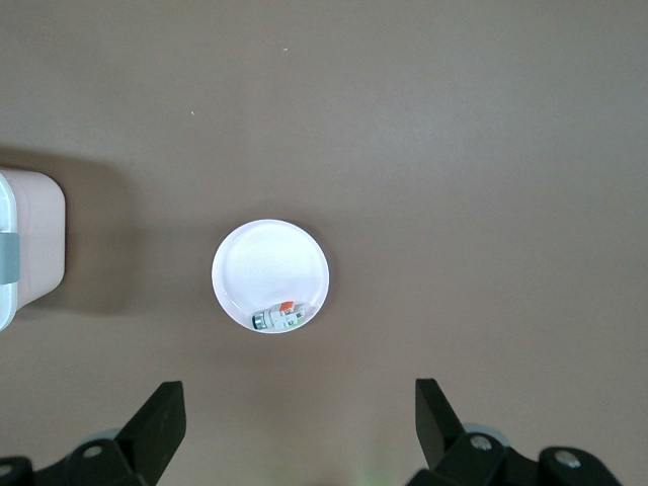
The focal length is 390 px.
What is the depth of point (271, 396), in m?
0.670
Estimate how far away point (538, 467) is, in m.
0.100
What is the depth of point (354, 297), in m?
0.632
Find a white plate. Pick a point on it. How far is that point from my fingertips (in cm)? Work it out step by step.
Where the fingertips would meet: pixel (300, 387), depth: about 16.4 cm
White plate: pixel (268, 263), depth: about 62.4 cm
Ahead = object depth - fingertip depth = 62.4 - 16.4 = 46.0 cm
Right of the fingertips: about -8.0 cm
Down from the fingertips: about -2.9 cm
Straight-line distance = sqrt(ahead^2 + right^2 + down^2) = sqrt(46.0^2 + (-8.0)^2 + (-2.9)^2) = 46.8 cm
